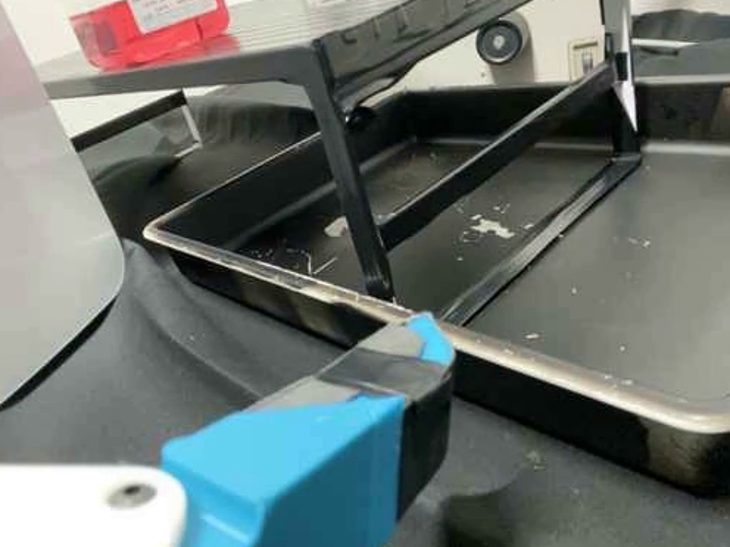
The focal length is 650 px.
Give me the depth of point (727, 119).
about 40.0 centimetres
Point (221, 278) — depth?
about 39.0 centimetres
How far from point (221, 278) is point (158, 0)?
about 15.7 centimetres
